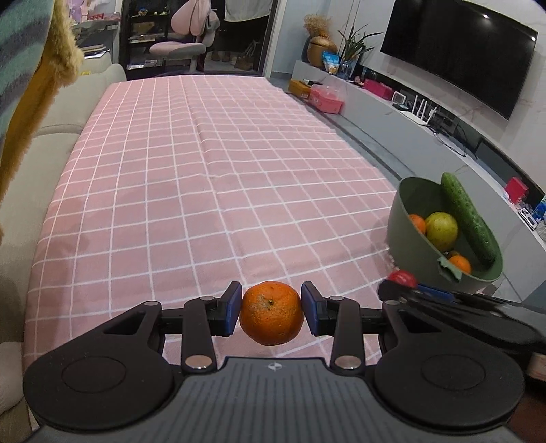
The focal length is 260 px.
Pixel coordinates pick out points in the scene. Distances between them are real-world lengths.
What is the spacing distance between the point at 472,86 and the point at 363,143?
3.036 feet

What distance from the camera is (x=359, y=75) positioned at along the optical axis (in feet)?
6.69

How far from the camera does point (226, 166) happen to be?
400 mm

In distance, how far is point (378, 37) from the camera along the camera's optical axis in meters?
1.64

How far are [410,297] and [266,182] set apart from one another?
28.1 centimetres

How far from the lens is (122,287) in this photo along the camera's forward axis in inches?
8.68

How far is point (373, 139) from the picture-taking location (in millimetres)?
1790

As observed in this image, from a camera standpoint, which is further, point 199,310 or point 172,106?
point 172,106

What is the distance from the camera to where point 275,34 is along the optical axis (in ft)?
7.51

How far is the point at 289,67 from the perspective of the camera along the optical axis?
2.64 m

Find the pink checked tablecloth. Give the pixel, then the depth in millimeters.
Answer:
(205, 191), 343 millimeters

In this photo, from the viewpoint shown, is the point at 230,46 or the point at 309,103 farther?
the point at 230,46

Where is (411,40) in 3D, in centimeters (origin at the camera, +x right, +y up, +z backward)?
(101.7, 140.2, -130.2)

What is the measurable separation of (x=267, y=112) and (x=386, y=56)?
185.2 cm

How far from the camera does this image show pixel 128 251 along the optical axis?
9.91 inches

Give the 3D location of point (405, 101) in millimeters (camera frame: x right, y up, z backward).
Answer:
(1026, 1000, -1637)

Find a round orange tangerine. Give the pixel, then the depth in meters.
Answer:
(271,312), 0.129 meters

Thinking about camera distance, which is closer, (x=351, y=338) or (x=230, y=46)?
(x=351, y=338)

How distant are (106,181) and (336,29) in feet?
9.05
